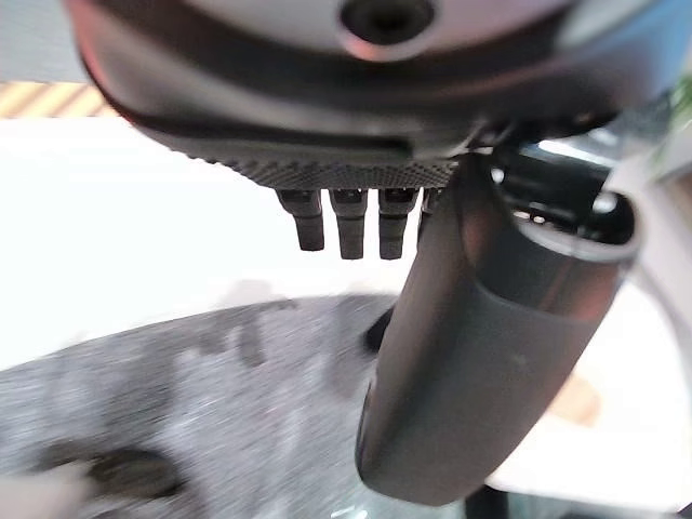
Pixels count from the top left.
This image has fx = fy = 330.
Please report the distance between the lens and the surface at [519, 214]. Answer in mm. Digits only. 54
Which is closer to the camera if you compare the surface at [279, 138] and the surface at [270, 476]? surface at [279, 138]
whats closer to the camera the surface at [210, 407] or the surface at [380, 476] surface at [380, 476]
Report the depth value at the surface at [172, 366]. Answer in mm. Digits only. 527
